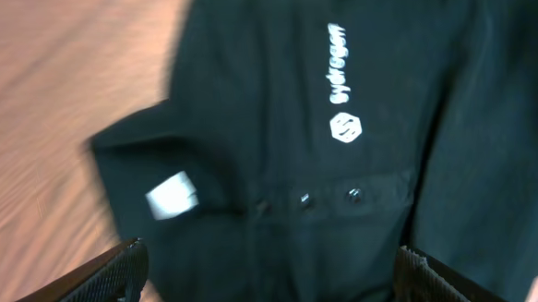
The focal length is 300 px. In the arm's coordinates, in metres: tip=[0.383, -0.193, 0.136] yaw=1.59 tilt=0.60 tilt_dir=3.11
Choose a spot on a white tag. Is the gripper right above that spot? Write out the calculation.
White tag: at (173, 199)
Spot straight below the gripper: (266, 218)
Gap right in the image ≈ -0.073 m
Gap up in the image ≈ 0.013 m
Image right, in the arm's axes = (cos(yaw), sin(yaw)) = (cos(1.59), sin(1.59)) = (-0.019, 1.000)
Image up, in the arm's axes = (-sin(yaw), cos(yaw)) = (-1.000, -0.019)
Move = gap right × image right + gap up × image up = -0.073 × (-0.019, 1.000) + 0.013 × (-1.000, -0.019) = (-0.012, -0.073) m
Target = tip + move = (0.383, -0.193) + (-0.012, -0.073) = (0.371, -0.266) m
Length of the move = √((-0.012)² + (-0.073)²) = 0.074 m
Lined up (within 0.02 m)? 0.074 ≥ 0.02, so no
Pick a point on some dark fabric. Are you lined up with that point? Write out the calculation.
Dark fabric: at (451, 165)
Spot straight below the gripper: (266, 218)
Gap right in the image ≈ 0.155 m
Gap up in the image ≈ 0.042 m
Image right, in the arm's axes = (cos(yaw), sin(yaw)) = (cos(1.59), sin(1.59)) = (-0.019, 1.000)
Image up, in the arm's axes = (-sin(yaw), cos(yaw)) = (-1.000, -0.019)
Move = gap right × image right + gap up × image up = 0.155 × (-0.019, 1.000) + 0.042 × (-1.000, -0.019) = (-0.045, 0.154) m
Target = tip + move = (0.383, -0.193) + (-0.045, 0.154) = (0.338, -0.039) m
Length of the move = √((-0.045)² + 0.154²) = 0.160 m
Lined up (within 0.02 m)? 0.160 ≥ 0.02, so no
